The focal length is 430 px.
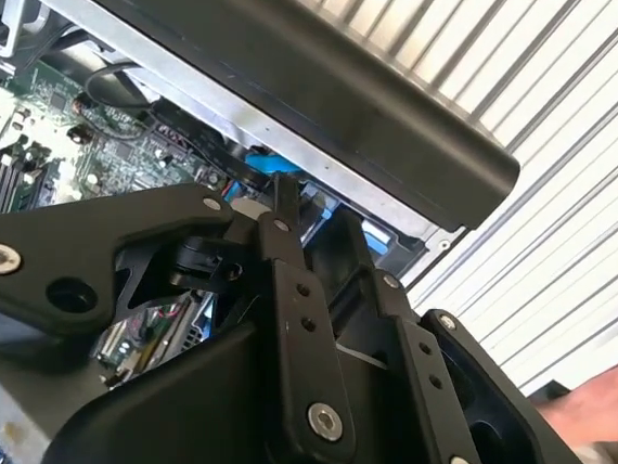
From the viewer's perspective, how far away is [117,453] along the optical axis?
55 millimetres

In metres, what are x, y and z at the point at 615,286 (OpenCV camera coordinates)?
(0.266, 0.048, 0.377)

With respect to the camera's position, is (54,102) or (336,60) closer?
(336,60)

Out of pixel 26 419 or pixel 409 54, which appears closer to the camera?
pixel 26 419

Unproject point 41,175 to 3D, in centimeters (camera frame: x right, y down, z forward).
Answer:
(-22.5, -4.8, 35.1)

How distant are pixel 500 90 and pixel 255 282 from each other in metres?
0.277

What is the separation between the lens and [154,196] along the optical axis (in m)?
0.102

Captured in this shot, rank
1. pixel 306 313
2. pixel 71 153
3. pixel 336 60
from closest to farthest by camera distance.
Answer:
pixel 306 313, pixel 336 60, pixel 71 153

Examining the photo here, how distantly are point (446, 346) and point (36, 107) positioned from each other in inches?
13.96

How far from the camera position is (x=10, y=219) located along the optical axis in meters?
0.074

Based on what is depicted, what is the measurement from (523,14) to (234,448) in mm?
317

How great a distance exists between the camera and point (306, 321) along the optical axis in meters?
0.087

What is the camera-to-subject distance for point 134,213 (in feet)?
0.306

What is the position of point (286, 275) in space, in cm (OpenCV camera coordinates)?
(-0.5, 1.0, 9.8)

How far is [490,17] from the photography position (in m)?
0.284

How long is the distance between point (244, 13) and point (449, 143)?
3.57 inches

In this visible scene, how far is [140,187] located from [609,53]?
357 millimetres

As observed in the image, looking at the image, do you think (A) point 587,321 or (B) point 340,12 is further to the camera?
(A) point 587,321

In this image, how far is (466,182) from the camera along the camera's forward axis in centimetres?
17.3

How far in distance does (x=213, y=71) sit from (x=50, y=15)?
94 millimetres

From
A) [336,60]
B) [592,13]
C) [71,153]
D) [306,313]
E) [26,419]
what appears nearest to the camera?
[26,419]

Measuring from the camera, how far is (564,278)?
0.378 metres

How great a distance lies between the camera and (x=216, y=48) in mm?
155
